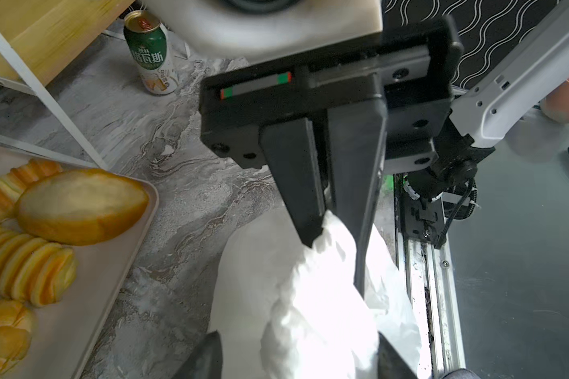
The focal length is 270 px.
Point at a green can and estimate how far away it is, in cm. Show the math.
Pixel: (145, 36)
Edge pixels: (134, 59), (168, 45)
Span in the image = sqrt((168 - 134)**2 + (59 - 45)**2) = 37 px
True span ~ 5.8 cm
Distance = focal length * true span / span in the image = 270 * 5.8 / 37 = 42.3 cm
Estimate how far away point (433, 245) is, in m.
0.436
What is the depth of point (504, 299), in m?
0.413
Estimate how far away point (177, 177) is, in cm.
43.4
